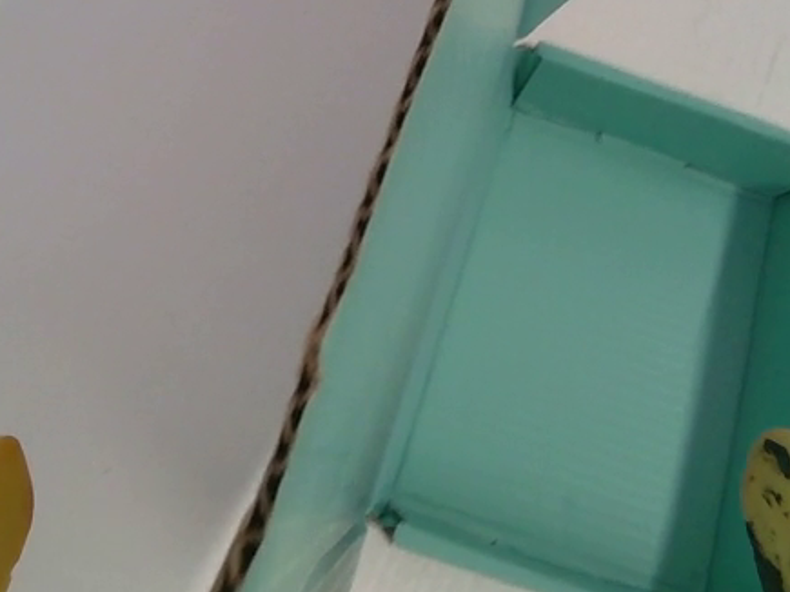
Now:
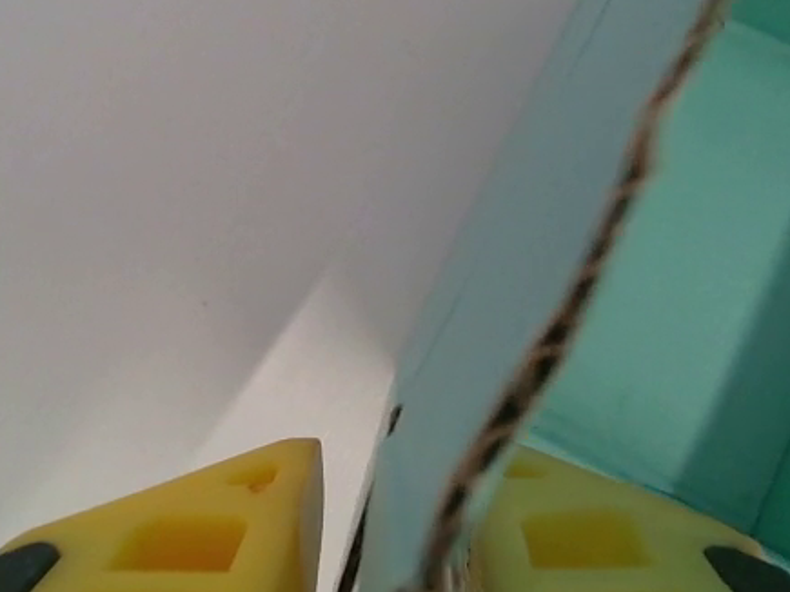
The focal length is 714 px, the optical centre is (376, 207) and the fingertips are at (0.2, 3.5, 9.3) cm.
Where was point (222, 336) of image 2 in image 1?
[141, 480]
